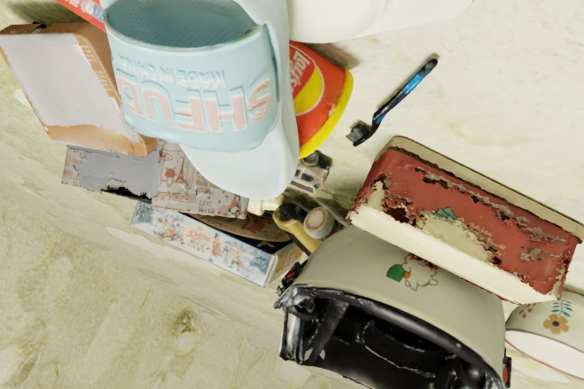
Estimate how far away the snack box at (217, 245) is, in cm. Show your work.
Edge pixels: (138, 202), (287, 271)
True span ≈ 20.5 cm
Span in the image = √((287 − 138)² + (271 − 202)²) = 164 px
Focal length ≈ 810 px
Distance from the camera = focal length × true span / span in the image = 810 × 20.5 / 164 = 101.2 cm
